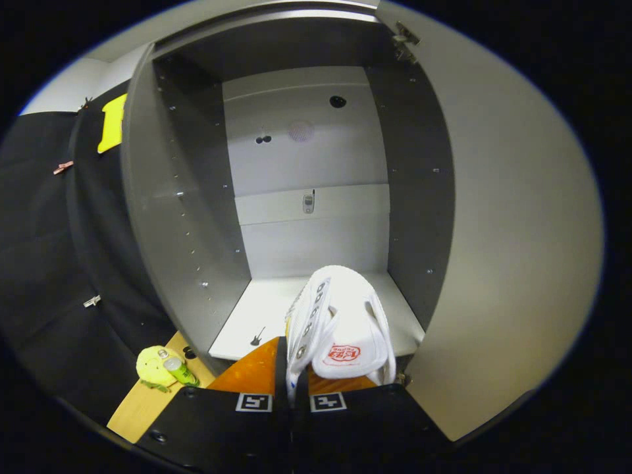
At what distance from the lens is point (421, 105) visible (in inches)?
8.40

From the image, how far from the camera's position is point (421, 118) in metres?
0.231

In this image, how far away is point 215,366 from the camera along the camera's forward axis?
0.262 metres

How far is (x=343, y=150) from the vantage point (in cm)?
43.8

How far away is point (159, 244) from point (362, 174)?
41.6 cm

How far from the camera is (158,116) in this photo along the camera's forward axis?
0.179m

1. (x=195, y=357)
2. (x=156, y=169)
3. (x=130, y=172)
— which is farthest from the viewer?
(x=195, y=357)

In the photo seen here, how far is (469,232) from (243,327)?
1.185ft

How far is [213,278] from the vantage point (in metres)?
0.328

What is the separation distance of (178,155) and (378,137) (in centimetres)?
40.1

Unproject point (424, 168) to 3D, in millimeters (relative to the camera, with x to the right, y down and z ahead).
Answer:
(162, -115, 275)

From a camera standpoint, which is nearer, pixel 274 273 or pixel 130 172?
pixel 130 172

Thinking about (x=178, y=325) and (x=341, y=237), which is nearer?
(x=178, y=325)

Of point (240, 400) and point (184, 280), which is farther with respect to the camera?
point (184, 280)

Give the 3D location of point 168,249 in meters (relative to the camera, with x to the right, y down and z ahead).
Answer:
(-0.178, 0.015, 0.219)

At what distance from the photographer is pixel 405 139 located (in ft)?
1.023

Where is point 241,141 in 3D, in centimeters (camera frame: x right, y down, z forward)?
(-16.4, -25.4, 42.7)

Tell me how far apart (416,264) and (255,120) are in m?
0.478

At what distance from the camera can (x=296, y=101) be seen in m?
0.398

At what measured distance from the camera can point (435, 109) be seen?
18.6 centimetres

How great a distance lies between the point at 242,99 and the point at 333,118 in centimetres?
22.1

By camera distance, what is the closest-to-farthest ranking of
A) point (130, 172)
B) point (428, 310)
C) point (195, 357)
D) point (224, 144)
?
point (130, 172) → point (428, 310) → point (224, 144) → point (195, 357)

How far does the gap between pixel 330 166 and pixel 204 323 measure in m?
0.424
